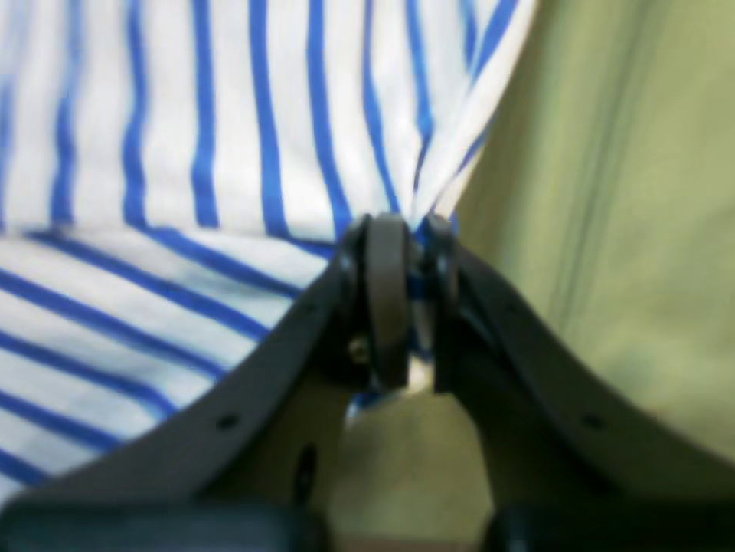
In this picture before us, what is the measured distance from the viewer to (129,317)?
14.4 cm

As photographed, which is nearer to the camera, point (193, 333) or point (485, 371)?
point (485, 371)

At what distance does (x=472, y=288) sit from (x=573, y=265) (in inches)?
3.23

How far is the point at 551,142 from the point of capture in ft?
0.49

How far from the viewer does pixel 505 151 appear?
150 mm

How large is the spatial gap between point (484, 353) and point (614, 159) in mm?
115

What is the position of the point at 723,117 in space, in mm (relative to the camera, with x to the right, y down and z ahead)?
(139, -62, 149)

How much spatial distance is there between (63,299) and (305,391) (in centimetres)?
11.2

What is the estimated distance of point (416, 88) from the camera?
139 mm

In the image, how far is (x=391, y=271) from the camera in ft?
0.31

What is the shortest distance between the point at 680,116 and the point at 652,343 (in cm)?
8.8

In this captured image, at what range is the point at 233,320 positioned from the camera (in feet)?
0.47

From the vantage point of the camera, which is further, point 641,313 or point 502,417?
point 641,313

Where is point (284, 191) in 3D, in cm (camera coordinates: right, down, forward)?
(-2.6, -2.7, 14.0)

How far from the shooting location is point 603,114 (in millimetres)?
148

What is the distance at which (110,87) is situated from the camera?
143 mm

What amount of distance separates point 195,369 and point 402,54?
0.405 feet

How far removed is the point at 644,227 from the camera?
0.15 m

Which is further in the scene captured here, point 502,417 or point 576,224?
point 576,224

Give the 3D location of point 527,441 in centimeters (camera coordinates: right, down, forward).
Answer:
(2.6, 2.7, 6.6)

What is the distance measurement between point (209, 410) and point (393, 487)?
106 millimetres
